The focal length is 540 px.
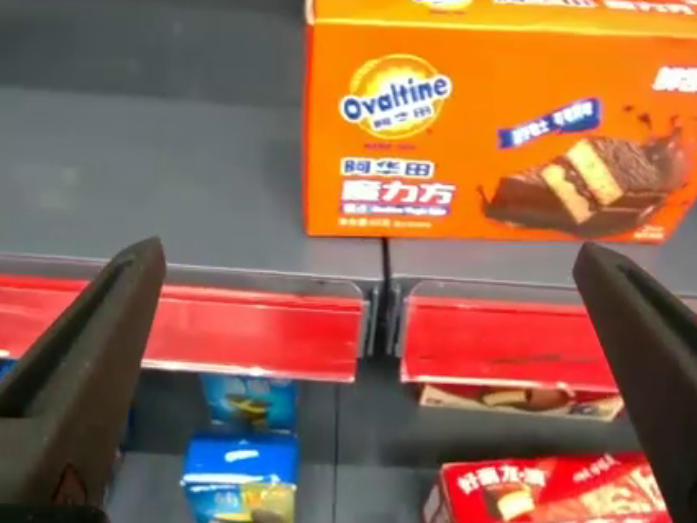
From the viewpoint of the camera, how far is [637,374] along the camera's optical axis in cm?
10.1

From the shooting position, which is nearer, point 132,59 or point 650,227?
point 650,227

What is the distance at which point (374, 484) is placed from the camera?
0.575 metres

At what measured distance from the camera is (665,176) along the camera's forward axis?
23.5cm

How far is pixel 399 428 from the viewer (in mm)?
618

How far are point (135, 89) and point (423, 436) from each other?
46.9 cm

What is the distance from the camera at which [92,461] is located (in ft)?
0.276

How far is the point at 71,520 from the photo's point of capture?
60 millimetres

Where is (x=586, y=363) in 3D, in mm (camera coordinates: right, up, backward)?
(105, -45, -242)

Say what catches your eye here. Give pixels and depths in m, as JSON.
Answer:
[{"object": "orange box", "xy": [533, 118], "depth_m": 0.212}]

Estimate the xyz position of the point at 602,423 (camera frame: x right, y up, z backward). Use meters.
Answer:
(0.299, -0.192, -0.639)

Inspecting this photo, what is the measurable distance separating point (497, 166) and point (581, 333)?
82 mm

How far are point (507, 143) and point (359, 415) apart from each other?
46.7 centimetres

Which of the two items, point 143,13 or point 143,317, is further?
point 143,13

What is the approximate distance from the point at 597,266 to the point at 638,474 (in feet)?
1.553

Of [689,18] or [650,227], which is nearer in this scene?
[689,18]

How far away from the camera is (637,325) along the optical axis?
10.1cm

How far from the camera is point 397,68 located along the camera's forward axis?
0.195 metres
